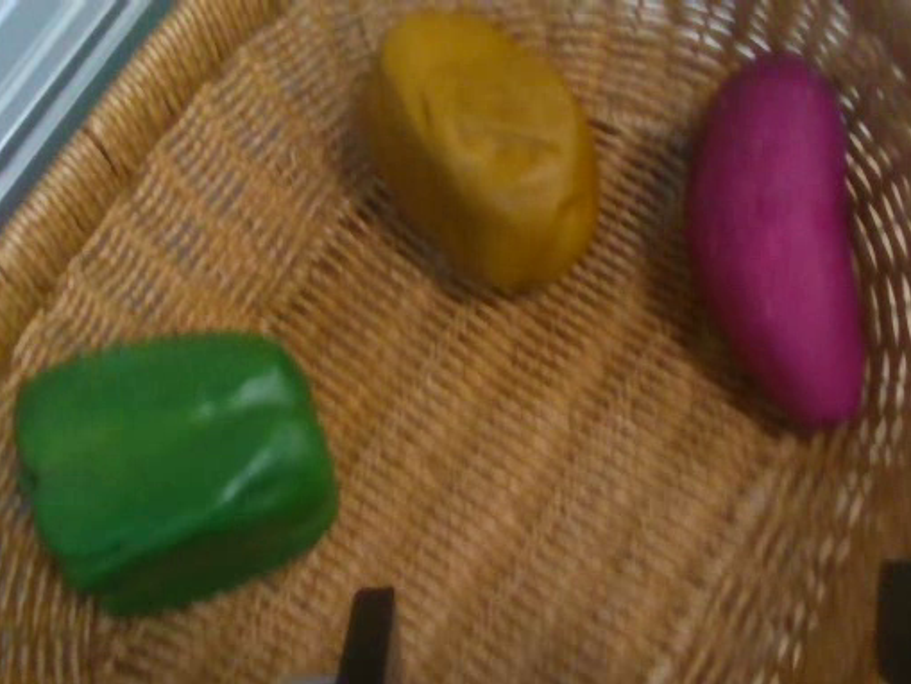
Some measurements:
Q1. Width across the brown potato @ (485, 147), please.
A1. That'd be about 9 cm.

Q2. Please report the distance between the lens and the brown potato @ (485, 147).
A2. That's 31 cm.

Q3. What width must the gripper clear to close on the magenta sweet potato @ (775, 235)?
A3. My estimate is 5 cm.

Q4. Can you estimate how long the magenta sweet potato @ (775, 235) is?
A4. Looks like 11 cm.

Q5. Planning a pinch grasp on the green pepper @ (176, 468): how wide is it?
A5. 8 cm or so.

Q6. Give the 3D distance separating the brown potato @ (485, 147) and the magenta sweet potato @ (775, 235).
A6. approx 9 cm

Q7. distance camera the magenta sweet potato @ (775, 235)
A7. That's 31 cm.

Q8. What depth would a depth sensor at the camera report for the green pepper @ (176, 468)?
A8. The depth is 28 cm.

